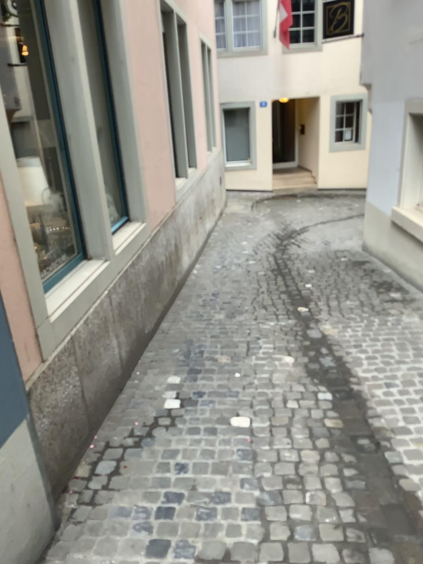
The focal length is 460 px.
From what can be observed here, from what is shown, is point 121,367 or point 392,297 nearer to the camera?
point 121,367

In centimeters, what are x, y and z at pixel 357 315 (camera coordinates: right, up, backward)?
(134, -36, -423)

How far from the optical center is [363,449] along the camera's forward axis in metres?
2.42

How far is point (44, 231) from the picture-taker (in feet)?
9.16

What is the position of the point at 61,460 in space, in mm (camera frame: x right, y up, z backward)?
(-713, -884, -2207)

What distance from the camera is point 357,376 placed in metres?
3.19

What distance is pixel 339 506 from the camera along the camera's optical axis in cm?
204

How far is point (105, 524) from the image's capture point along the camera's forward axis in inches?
78.5

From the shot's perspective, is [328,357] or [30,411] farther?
[328,357]

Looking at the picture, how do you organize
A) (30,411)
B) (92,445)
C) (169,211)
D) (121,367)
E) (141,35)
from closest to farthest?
1. (30,411)
2. (92,445)
3. (121,367)
4. (141,35)
5. (169,211)

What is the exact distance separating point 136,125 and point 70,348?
2.27 meters

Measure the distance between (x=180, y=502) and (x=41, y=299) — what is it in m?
1.15

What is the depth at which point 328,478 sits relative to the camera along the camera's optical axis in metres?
2.22

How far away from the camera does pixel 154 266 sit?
4188mm

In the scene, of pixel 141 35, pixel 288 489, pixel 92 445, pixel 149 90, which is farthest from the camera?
pixel 149 90

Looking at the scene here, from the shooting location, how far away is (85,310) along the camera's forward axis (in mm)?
2600

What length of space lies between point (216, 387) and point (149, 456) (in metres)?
0.80

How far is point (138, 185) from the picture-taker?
398 cm

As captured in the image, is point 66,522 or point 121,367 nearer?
point 66,522

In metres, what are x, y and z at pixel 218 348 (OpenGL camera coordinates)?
(0.06, -0.59, -3.77)

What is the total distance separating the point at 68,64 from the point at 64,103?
220mm

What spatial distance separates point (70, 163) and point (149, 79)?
1.91 metres

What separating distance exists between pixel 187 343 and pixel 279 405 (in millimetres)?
1209
